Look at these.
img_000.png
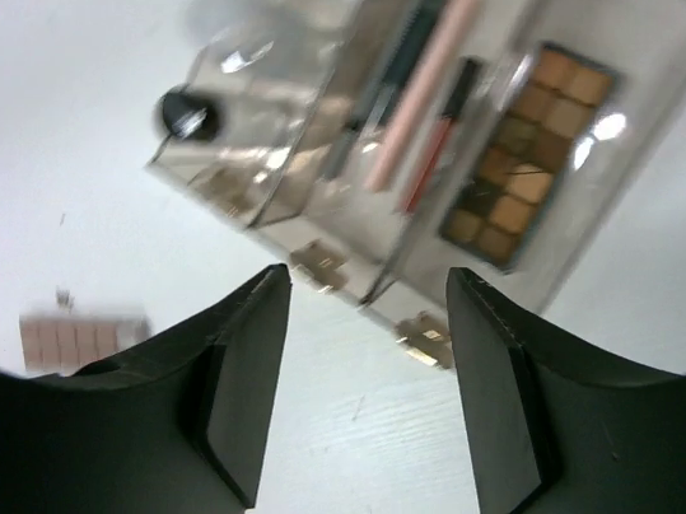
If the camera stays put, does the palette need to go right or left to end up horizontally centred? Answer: Left
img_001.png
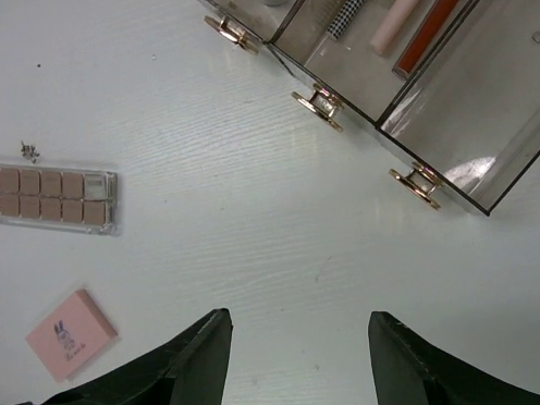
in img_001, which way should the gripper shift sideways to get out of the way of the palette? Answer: Right
